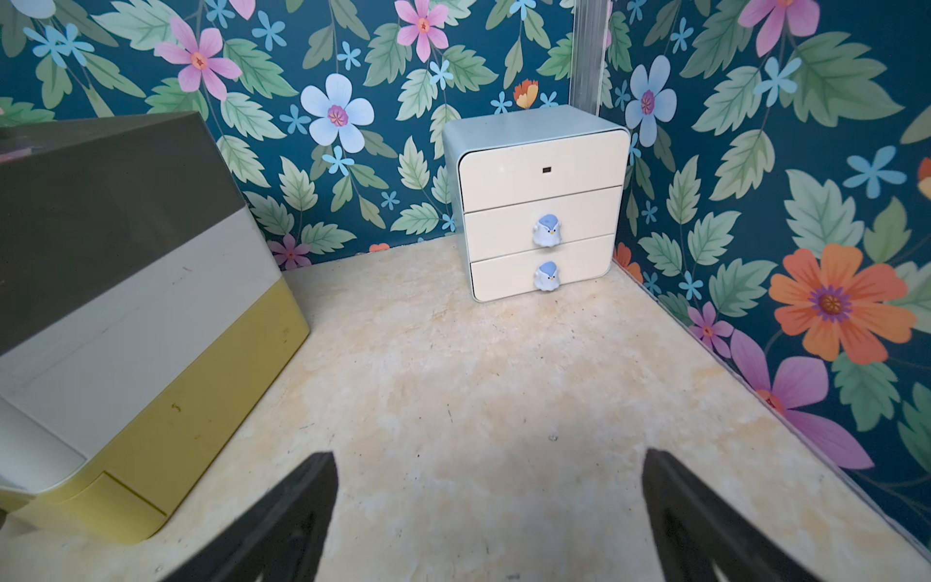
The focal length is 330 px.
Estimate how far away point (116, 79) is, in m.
0.365
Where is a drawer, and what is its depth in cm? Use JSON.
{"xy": [502, 275], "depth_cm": 37.5}
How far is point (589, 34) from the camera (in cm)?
44.5
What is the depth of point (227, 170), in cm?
26.6
